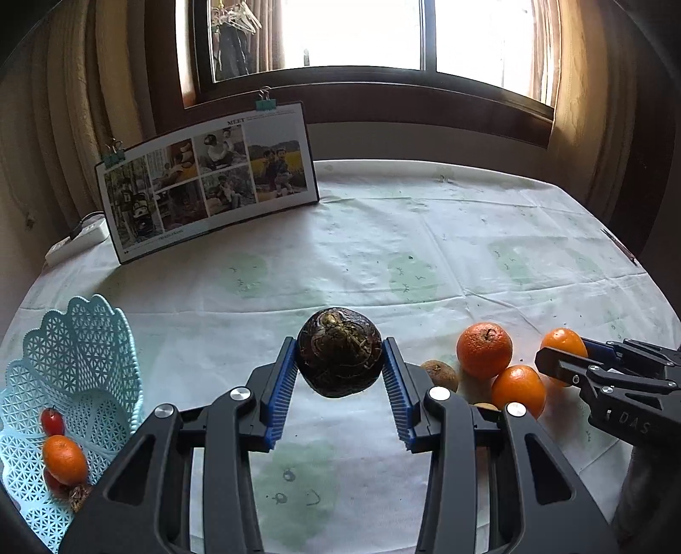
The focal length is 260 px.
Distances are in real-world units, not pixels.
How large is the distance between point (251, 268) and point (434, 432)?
22.1 cm

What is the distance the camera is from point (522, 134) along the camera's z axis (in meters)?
0.601

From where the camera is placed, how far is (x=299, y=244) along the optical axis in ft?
0.888

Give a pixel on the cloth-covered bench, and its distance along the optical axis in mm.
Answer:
(383, 255), 254 mm

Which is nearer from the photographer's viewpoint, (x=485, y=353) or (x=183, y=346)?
(x=485, y=353)

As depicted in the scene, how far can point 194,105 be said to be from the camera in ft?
1.863

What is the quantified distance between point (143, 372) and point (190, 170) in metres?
0.237

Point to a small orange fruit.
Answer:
(64, 460)

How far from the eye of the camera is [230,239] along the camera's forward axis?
28.8 cm

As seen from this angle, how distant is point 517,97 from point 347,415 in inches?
42.57

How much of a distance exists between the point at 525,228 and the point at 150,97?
947mm

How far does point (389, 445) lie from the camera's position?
0.125 meters

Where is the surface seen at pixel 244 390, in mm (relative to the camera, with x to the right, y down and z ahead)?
(-31, 36, 77)

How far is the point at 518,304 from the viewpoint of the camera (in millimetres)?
198

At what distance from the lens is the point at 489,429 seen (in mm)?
61

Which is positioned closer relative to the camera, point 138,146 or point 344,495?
point 344,495

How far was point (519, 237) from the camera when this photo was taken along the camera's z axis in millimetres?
279

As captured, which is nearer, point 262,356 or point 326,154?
point 262,356

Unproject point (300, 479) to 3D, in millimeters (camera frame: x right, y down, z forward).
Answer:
(-21, 108, 111)
